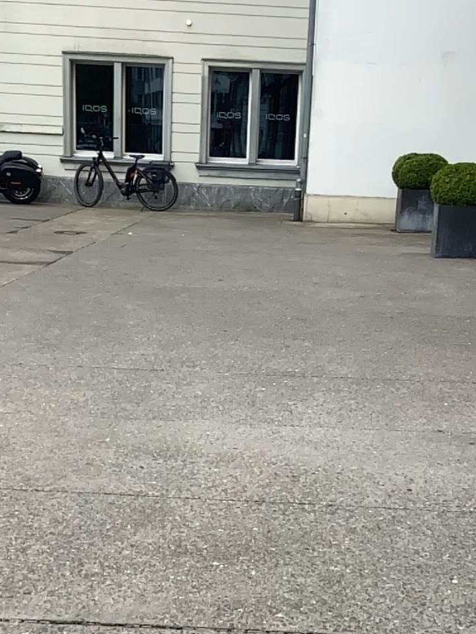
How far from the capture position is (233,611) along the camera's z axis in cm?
309

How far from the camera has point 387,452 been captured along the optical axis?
460 centimetres

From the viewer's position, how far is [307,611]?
3103 millimetres

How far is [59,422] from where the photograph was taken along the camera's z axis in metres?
4.87

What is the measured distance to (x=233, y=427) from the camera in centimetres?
489
